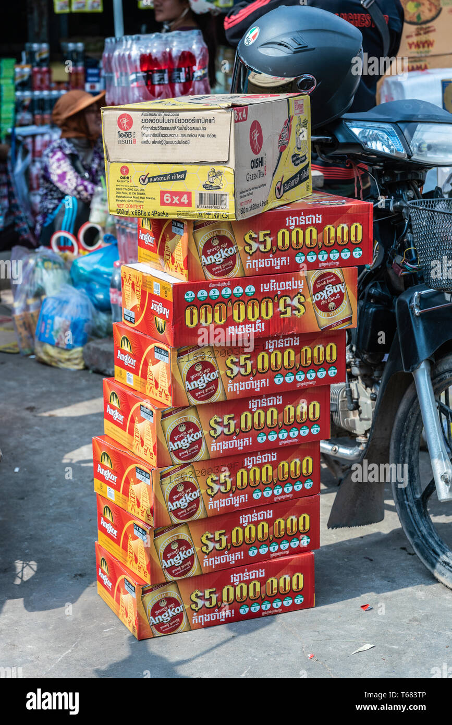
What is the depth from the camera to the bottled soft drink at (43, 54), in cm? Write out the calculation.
Opposite edges: (42, 42), (44, 67)
Actual size across the line of sight ≈ 23.6 cm
Size in the image = √((44 - 42)² + (67 - 42)²) = 25 px
Focal length ≈ 830 px
Depth = focal length × actual size / size in the image = 830 × 23.6 / 25 = 783.5 cm
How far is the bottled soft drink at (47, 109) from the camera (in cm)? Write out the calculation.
Opposite edges: (46, 90), (47, 124)
Actual size across the line of sight ≈ 32.8 cm
Size in the image = √((47 - 46)² + (124 - 90)²) = 34 px
Depth = focal length × actual size / size in the image = 830 × 32.8 / 34 = 800.7 cm
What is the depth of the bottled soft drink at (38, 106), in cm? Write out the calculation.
Opposite edges: (37, 91), (37, 125)
Actual size across the line of sight ≈ 33.8 cm
Size in the image = 125 - 91 = 34 px
Depth = focal length × actual size / size in the image = 830 × 33.8 / 34 = 825.1 cm
